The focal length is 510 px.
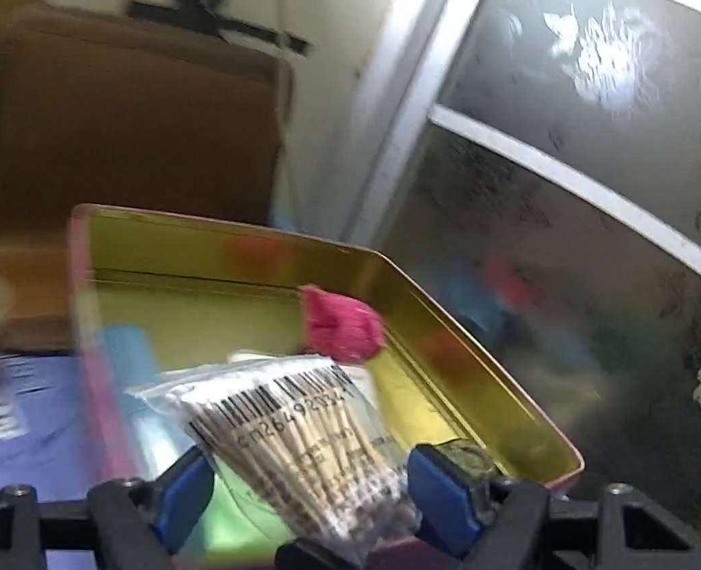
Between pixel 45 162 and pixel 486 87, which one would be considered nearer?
pixel 45 162

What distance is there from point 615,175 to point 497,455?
329mm

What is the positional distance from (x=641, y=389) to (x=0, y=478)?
57.4cm

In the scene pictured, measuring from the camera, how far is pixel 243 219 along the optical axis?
1.916 feet

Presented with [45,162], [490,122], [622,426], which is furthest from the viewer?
[490,122]

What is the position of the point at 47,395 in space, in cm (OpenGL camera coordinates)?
(-18.4, -6.3, -26.1)

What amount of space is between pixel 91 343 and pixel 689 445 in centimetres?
56.2

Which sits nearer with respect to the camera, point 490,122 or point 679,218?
point 679,218

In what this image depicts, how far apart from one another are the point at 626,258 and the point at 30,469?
55.5 cm

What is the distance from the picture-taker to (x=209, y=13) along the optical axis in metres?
0.445

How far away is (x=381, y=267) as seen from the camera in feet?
1.690

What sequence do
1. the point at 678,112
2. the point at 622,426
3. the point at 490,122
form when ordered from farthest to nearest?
the point at 490,122 > the point at 622,426 > the point at 678,112

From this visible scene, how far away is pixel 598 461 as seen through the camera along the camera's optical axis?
513 mm

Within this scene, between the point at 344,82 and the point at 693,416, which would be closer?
the point at 693,416

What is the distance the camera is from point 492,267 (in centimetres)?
59.5

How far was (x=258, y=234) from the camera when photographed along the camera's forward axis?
0.445m

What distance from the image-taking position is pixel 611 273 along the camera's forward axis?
0.501 metres

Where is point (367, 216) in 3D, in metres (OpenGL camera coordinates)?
(0.024, 0.096, -0.700)

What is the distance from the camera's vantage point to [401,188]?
67.4 centimetres

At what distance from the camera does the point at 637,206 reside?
0.477 metres

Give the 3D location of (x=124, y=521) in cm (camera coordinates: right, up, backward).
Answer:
(-4.0, -4.1, -7.6)

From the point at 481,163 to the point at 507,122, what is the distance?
6.2cm

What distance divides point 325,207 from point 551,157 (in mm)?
316
